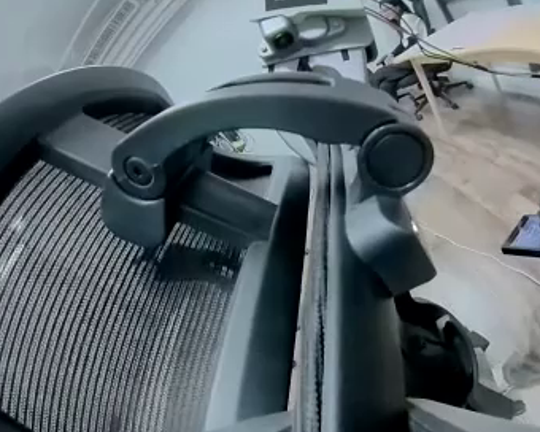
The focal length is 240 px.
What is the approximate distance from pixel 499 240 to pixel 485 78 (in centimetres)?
198.0

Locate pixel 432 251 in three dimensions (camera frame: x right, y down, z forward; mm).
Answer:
(870, 157, 1098)

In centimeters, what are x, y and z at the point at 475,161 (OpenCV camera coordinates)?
(129.6, -46.9, 125.1)

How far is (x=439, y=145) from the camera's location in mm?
1672

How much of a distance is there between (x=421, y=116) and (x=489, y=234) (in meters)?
1.805

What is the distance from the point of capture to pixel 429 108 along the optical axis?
2.195 metres

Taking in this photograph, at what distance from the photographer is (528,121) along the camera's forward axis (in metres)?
1.080

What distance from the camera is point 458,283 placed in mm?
860

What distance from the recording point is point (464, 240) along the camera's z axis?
976mm

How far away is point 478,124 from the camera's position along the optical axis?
1.454 metres

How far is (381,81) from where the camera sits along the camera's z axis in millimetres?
2286

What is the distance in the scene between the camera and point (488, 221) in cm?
92.1

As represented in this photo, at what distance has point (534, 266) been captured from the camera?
594 mm

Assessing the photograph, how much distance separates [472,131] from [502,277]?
4.425 ft

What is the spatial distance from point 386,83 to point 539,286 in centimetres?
238.0

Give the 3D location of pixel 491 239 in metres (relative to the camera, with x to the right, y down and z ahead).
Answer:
(1.055, 0.044, 0.848)
